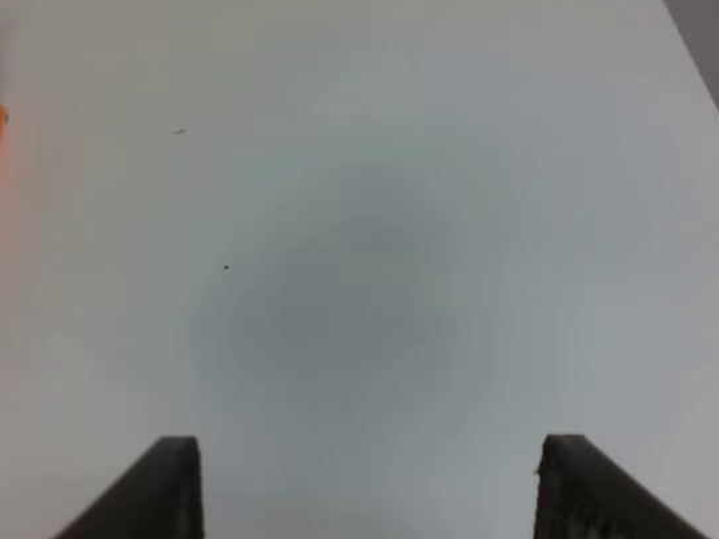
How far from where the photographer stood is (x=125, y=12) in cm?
62.5

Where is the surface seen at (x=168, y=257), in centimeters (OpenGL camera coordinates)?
(-11.3, 0.7, -47.8)

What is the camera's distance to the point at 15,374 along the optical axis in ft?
1.427

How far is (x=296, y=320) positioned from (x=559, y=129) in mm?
214

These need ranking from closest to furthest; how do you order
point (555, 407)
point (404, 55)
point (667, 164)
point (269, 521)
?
1. point (269, 521)
2. point (555, 407)
3. point (667, 164)
4. point (404, 55)

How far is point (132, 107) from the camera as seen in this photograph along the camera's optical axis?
1.836 feet

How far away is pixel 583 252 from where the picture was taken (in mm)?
464

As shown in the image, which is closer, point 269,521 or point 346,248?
point 269,521

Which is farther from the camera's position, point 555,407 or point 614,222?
point 614,222

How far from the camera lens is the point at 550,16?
59.2cm

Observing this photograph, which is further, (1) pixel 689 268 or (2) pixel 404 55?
(2) pixel 404 55

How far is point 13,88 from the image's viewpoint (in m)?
0.579

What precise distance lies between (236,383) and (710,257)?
26.9 cm

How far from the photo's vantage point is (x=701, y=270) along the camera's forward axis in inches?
17.80

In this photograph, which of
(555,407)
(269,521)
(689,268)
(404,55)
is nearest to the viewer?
(269,521)

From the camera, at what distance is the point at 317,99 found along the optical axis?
554mm

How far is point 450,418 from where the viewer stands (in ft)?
1.330

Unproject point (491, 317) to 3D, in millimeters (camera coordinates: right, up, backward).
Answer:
(72, -26, -440)

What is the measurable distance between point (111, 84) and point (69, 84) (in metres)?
0.030

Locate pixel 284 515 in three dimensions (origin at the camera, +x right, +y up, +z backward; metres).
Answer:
(-0.035, -0.116, -0.380)

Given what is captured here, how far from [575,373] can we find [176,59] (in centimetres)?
36.0

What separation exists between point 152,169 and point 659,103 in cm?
32.9
